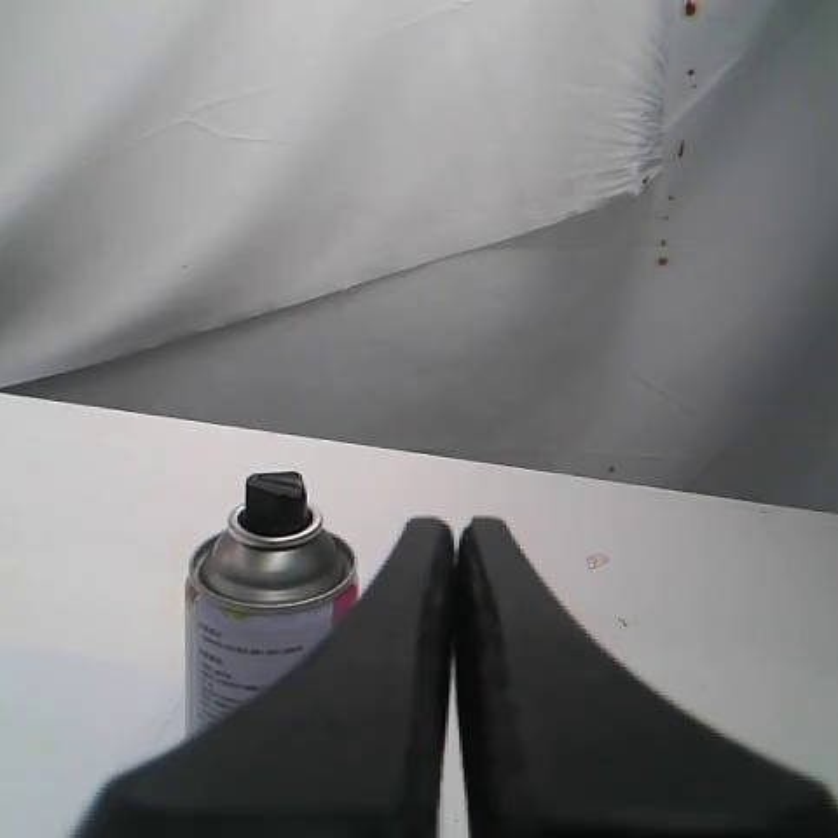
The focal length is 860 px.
For the nozzle, is its width over 5 centimetres? (yes/no) No
how far is the can @ (266, 636) from the nozzle @ (273, 496) in real life Approximately 4.5 centimetres
